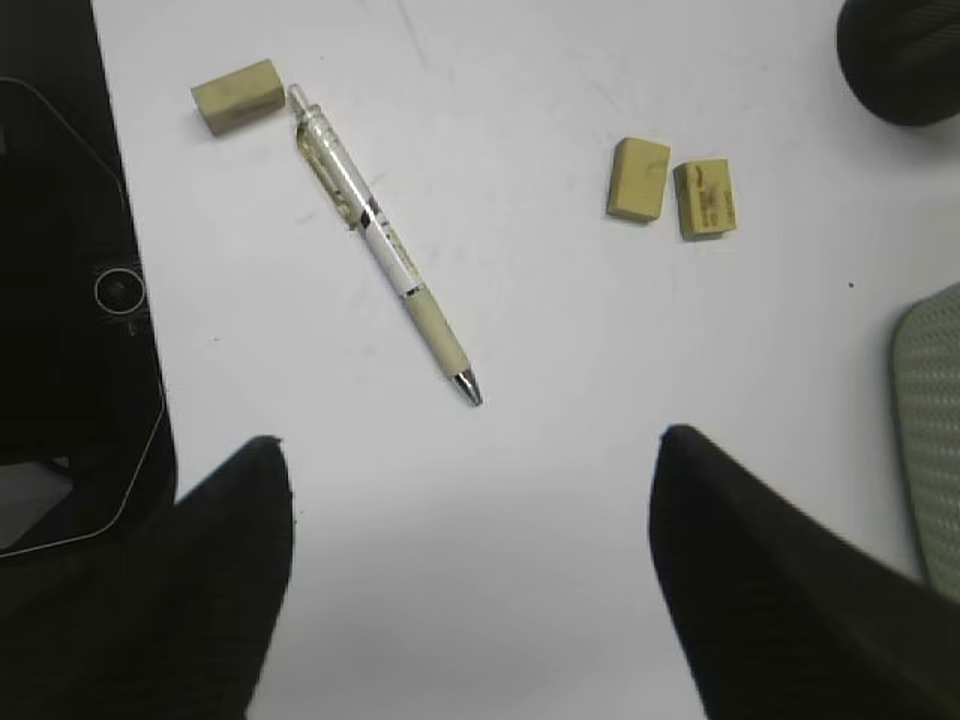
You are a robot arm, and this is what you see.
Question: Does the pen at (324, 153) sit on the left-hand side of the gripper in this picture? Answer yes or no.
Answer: Yes

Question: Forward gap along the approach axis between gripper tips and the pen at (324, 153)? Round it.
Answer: 20 centimetres

